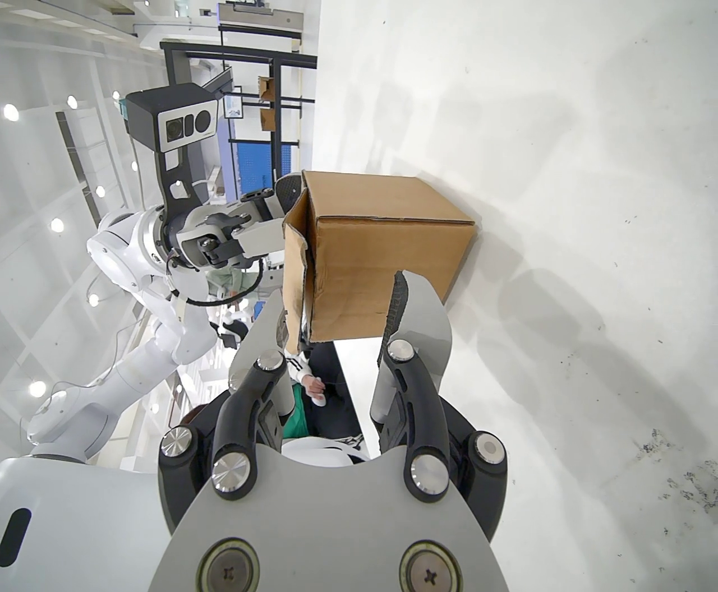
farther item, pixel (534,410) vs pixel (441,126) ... Pixel (441,126)
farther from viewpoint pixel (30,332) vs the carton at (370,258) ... Pixel (30,332)
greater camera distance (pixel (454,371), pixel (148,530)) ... Pixel (148,530)
